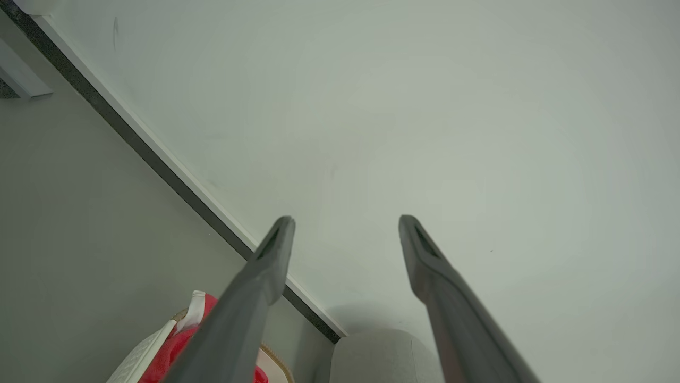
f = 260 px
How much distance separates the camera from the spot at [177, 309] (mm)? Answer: Approximately 515 mm.
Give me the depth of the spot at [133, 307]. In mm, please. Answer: Approximately 451 mm.
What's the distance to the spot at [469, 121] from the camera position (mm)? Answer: Approximately 518 mm.
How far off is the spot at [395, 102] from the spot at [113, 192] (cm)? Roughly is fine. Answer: Approximately 60 cm.
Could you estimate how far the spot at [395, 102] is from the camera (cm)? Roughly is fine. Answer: Approximately 51 cm.
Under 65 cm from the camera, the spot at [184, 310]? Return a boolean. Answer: True
